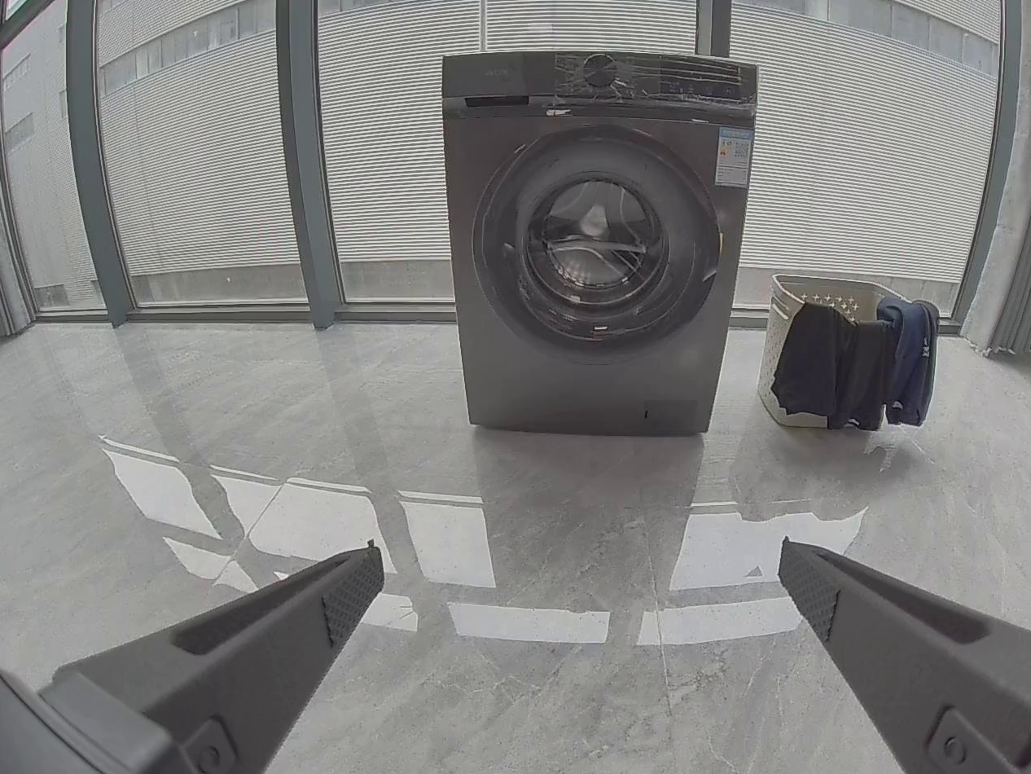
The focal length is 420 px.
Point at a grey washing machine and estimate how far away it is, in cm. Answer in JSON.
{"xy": [597, 172], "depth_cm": 75.8}
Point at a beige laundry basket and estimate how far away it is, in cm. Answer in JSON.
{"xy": [857, 298], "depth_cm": 110.7}
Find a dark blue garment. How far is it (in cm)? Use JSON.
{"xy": [917, 320], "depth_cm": 84.9}
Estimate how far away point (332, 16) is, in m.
1.210
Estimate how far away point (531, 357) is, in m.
0.930
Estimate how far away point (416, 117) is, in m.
1.389
